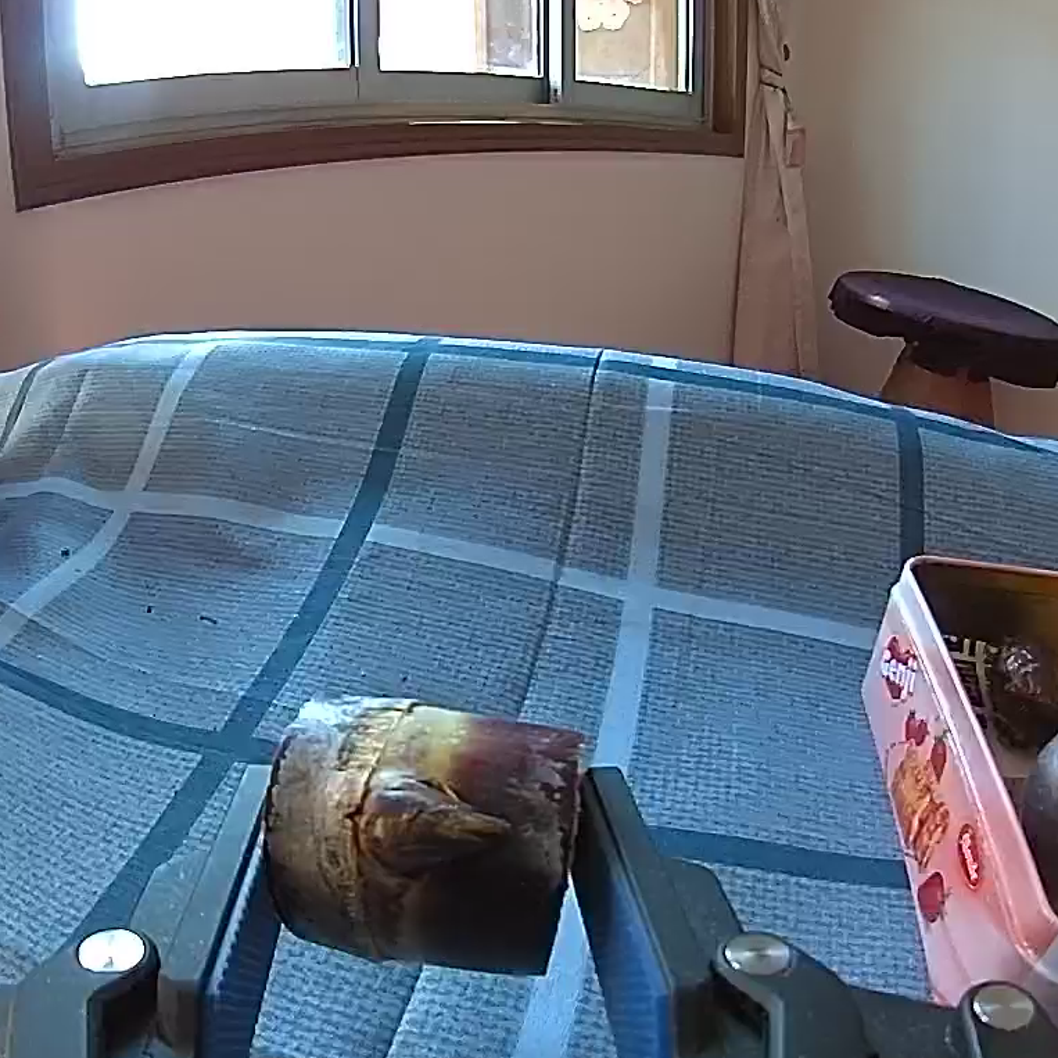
Question: Find the depth of the tin.
1) 15.1 centimeters
2) 24.1 centimeters
Answer: 1

Question: Find the depth of the brown chunk.
1) 16.8 centimeters
2) 30.2 centimeters
3) 9.4 centimeters
Answer: 3

Question: I'd like to know the width of the brown chunk.
1) 3.8 centimeters
2) 6.9 centimeters
Answer: 1

